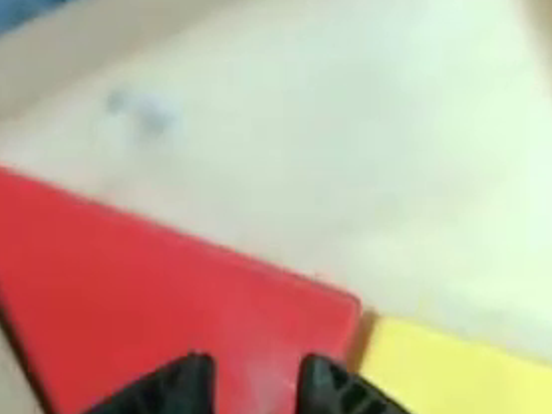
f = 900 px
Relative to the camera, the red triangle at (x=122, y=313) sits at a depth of 13.5 centimetres.
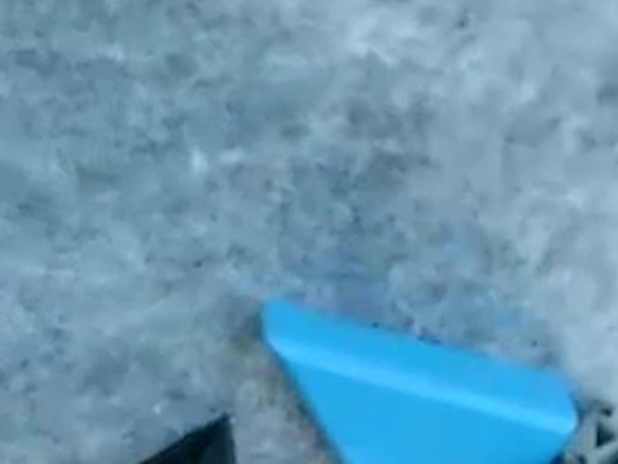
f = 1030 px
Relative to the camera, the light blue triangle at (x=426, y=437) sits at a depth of 10.9 centimetres.
